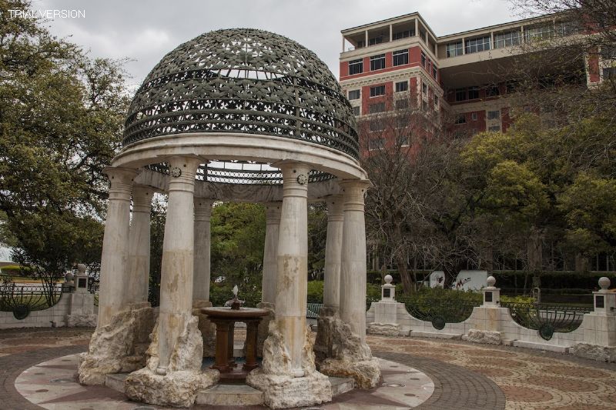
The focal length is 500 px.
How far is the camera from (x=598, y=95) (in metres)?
14.2

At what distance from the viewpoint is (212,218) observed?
41.7m

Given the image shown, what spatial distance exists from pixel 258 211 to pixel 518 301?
1865cm

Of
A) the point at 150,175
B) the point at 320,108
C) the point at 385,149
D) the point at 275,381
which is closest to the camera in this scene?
the point at 275,381

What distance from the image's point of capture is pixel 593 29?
13.6 meters

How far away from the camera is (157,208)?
2673 centimetres

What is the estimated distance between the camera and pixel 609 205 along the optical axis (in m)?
27.8

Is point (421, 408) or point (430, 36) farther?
point (430, 36)

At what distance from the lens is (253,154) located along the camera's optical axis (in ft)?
34.9

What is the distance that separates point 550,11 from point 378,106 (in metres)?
21.8

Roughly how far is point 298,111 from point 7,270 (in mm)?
58067

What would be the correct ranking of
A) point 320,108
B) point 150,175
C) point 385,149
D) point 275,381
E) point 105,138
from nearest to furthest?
point 275,381, point 320,108, point 150,175, point 105,138, point 385,149

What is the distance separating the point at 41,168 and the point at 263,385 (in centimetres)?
1267

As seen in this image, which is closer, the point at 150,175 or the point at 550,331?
the point at 150,175

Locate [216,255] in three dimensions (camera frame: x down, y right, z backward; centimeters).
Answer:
(382, -697, -3816)

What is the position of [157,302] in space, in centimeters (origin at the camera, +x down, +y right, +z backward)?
(526, -810, -2688)

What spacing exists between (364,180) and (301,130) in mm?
2575

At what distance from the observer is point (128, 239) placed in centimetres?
1277

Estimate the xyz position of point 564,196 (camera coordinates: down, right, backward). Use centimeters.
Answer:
(-52, 1562, -3038)

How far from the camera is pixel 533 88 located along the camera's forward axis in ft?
56.9

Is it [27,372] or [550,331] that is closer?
[27,372]

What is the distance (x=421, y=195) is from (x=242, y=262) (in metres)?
13.0

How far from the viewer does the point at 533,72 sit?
1894cm
